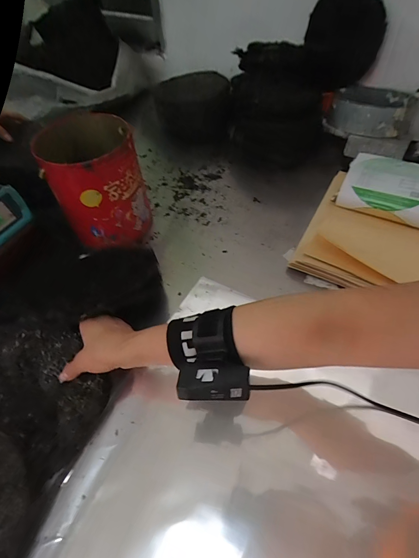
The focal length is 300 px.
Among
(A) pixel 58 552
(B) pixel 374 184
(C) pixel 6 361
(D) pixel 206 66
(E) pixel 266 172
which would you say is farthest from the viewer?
(D) pixel 206 66

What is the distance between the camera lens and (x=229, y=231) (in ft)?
2.00

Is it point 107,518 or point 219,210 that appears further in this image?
point 219,210

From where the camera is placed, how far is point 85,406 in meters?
0.39

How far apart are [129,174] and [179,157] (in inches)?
12.90

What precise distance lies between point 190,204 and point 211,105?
35.9 centimetres

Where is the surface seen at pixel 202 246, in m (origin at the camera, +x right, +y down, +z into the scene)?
(-0.014, -0.064, 0.592)

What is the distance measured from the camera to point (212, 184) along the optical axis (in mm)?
714

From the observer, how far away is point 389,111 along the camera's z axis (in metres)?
0.61

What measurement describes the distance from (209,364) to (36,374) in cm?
26.3

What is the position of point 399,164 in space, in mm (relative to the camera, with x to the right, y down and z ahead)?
(377, -227, 604)

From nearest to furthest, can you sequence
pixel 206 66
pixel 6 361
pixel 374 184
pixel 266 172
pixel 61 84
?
pixel 6 361 → pixel 374 184 → pixel 266 172 → pixel 61 84 → pixel 206 66

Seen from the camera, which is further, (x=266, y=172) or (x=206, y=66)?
(x=206, y=66)

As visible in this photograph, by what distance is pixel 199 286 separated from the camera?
1.684 feet

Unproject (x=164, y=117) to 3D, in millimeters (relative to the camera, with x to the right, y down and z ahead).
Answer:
(-128, -454, 856)

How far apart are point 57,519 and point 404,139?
0.89 m

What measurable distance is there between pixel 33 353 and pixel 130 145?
0.35 metres

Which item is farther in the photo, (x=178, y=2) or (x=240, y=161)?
(x=178, y=2)

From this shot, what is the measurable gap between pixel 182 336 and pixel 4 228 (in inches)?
14.79

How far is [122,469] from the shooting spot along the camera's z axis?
0.36 meters

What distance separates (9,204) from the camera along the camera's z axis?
1.636ft

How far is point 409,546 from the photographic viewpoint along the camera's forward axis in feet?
1.29

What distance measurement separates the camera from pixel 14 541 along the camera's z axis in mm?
302
